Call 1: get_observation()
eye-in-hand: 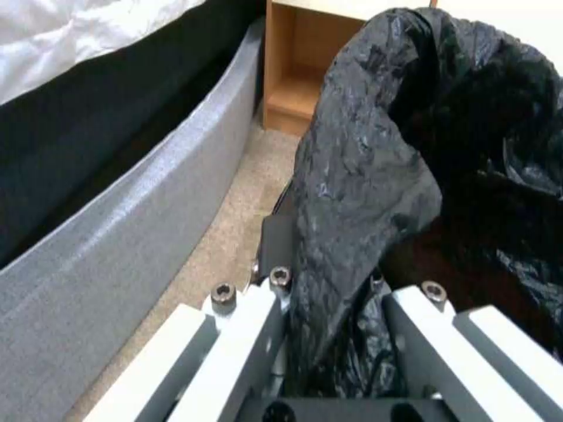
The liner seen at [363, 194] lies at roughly 0.11m from the camera.
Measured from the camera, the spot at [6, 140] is 0.28m away.
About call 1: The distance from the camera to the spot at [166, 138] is 0.48m.
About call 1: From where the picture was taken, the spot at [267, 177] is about 0.75m away.
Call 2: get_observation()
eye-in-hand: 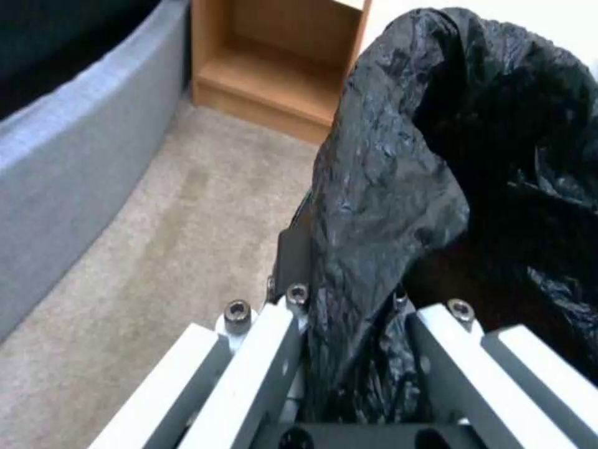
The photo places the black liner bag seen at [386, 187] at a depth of 0.11m.
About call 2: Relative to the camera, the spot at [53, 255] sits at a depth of 0.43m.
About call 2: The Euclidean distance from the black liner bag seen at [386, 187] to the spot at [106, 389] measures 0.44m.
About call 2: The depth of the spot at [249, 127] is 0.82m.
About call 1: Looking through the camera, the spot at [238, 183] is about 0.73m away.
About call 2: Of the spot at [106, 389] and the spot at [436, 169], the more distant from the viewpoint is the spot at [106, 389].
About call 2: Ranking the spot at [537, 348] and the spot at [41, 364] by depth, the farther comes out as the spot at [41, 364].
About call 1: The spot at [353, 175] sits 0.11m from the camera.
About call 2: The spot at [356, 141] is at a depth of 0.12m.
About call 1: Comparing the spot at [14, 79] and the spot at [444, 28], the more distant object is the spot at [14, 79].
